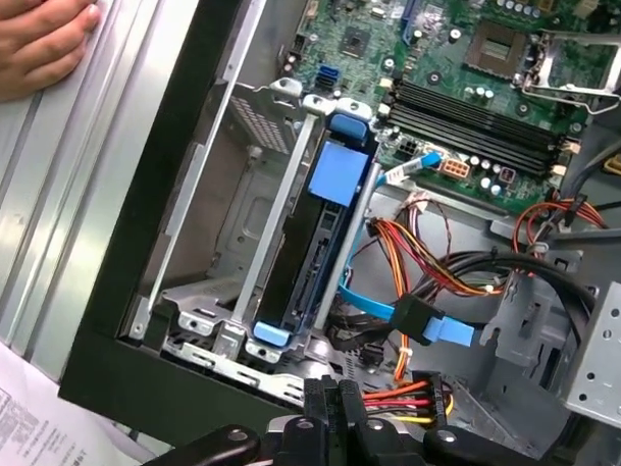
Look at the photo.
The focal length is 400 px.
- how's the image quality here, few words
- Well lit, slightly soft
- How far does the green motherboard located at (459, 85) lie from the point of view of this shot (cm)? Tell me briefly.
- Its depth is about 33.5 centimeters.
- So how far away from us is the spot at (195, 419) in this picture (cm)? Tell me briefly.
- 17.9 centimeters or so.
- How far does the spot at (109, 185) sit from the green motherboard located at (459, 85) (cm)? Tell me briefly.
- Roughly 31.9 centimeters.
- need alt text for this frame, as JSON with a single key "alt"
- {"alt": "Wrist camera view of an open desktop computer case with a green motherboard, blue-tabbed drive bay and loose cables"}
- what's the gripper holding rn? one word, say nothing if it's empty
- Nothing
